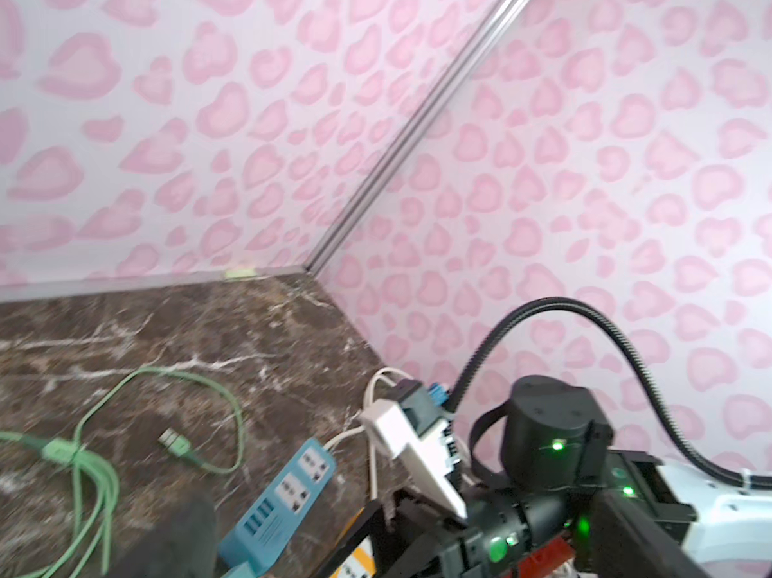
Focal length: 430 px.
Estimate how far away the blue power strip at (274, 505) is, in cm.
43.0
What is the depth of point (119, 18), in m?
0.377
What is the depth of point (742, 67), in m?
0.659
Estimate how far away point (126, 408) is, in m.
0.445
